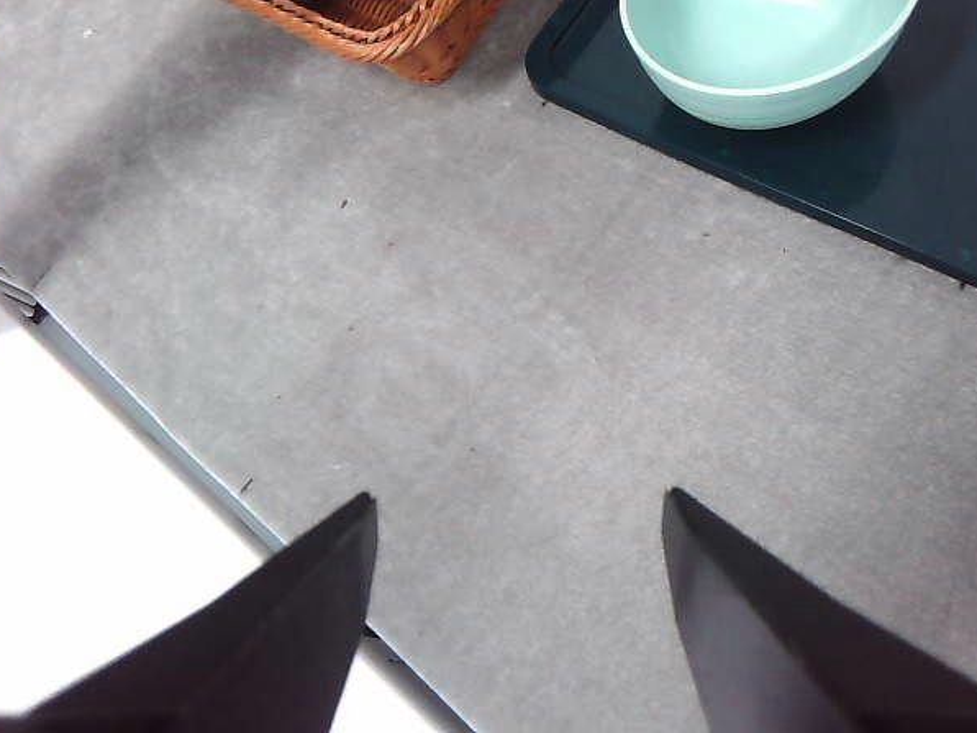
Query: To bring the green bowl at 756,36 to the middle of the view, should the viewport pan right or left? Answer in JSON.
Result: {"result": "right"}
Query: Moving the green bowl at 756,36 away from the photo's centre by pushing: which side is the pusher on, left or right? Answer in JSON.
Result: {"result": "left"}
